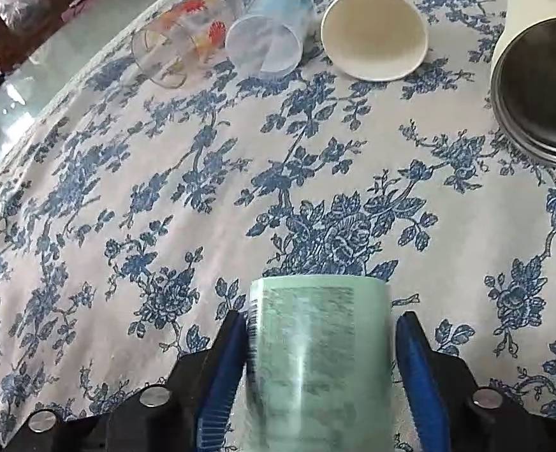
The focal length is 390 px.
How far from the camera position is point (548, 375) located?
0.411ft

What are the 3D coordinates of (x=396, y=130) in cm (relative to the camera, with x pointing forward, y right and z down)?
(22.6, 7.1, -5.8)

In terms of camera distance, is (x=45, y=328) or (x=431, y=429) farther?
(x=45, y=328)

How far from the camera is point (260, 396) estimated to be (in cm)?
10.3

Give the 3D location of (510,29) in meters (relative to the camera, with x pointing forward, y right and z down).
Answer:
(0.153, 0.113, -0.100)

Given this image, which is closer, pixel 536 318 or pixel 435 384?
pixel 435 384

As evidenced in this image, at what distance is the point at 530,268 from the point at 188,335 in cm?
17.0

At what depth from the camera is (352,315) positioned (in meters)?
0.106

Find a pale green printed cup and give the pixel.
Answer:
[320,370]

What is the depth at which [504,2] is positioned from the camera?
282 millimetres

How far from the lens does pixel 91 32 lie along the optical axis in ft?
1.885

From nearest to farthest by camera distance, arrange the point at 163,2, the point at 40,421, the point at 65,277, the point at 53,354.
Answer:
the point at 40,421 < the point at 53,354 < the point at 65,277 < the point at 163,2

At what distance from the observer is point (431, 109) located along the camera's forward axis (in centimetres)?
22.8

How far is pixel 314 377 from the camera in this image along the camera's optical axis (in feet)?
0.325

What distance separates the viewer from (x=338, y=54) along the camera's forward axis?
0.823 ft

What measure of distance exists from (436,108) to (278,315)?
0.604 ft

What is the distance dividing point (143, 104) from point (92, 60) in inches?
8.62

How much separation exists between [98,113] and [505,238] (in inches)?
14.51
